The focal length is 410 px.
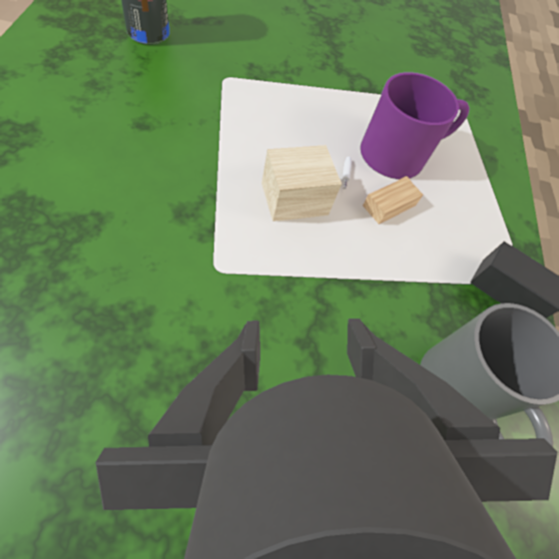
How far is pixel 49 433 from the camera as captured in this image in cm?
29.5

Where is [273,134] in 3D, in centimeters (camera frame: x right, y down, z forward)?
(-0.8, -16.8, 47.4)

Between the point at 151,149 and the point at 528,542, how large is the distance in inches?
19.12

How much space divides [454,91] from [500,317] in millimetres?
391

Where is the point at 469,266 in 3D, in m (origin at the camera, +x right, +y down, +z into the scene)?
(0.198, -0.014, 0.425)

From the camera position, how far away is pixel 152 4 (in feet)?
1.56

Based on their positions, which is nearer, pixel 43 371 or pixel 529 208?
pixel 43 371

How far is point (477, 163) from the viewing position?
1.654ft

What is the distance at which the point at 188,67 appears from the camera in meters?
0.51

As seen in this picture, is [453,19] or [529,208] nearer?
[529,208]

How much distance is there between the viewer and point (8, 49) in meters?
0.48

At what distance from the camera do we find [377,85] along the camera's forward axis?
55.0 cm

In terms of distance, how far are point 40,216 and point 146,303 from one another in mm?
135

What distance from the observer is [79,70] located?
1.565 ft

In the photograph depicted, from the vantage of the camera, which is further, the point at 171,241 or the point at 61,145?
the point at 61,145

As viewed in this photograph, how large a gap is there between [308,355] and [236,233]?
13.9 cm

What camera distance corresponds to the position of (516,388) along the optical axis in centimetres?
33.6
